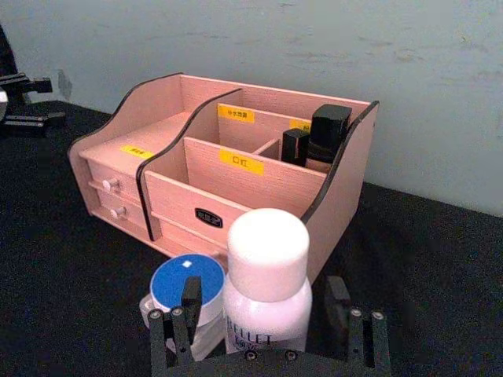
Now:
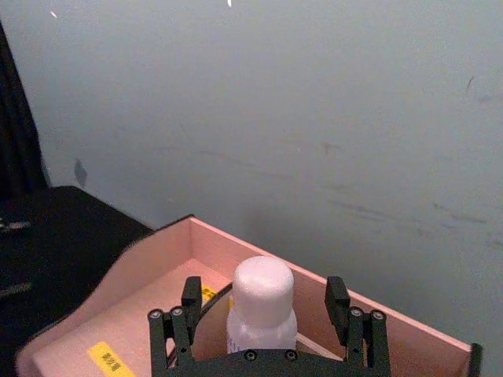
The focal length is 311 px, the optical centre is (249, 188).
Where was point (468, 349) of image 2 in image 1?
[368, 104]
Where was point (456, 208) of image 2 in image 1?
[373, 37]
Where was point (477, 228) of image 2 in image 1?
[387, 50]
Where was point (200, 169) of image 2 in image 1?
[181, 51]
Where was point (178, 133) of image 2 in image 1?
[159, 20]
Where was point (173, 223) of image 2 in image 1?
[167, 76]
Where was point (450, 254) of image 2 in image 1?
[371, 76]
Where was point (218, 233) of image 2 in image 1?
[204, 79]
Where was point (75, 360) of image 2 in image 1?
[112, 152]
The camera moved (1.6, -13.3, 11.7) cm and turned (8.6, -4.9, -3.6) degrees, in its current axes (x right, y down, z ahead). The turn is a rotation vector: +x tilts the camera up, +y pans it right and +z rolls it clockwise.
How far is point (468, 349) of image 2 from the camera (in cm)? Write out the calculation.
In image 1: (368, 104)
Lens distortion: small
Corrected for the turn = (368, 104) rotated by (-8.6, 4.9, 3.6) degrees = (400, 159)
Shift in y = 159 - 349 = -190 px
Pixels from centre = 159 - 188 = -29 px
Depth = (focal length * move down - pixels from centre * move ahead) / shift = (311 * (-13.3) - (-29) * 11.7) / (-190) = (-4136.3 - (-339.3)) / (-190) = -3797 / (-190) = 20.0 cm
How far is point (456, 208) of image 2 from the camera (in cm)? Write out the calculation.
In image 1: (373, 37)
Lens distortion: small
Corrected for the turn = (373, 37) rotated by (-8.6, 4.9, 3.6) degrees = (405, 95)
Shift in y = 95 - 208 = -113 px
Pixels from centre = 95 - 188 = -93 px
Depth = (focal length * move down - pixels from centre * move ahead) / shift = (311 * (-13.3) - (-93) * 11.7) / (-113) = (-4136.3 - (-1088.1)) / (-113) = -3048.2 / (-113) = 27.0 cm
